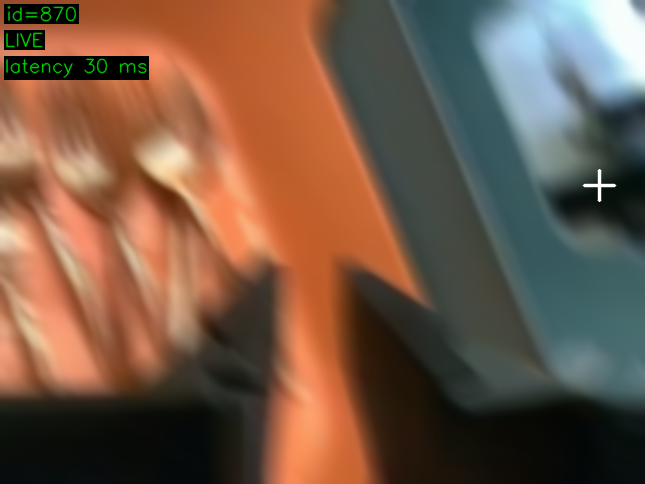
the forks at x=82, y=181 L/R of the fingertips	left
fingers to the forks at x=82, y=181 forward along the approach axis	11 centimetres
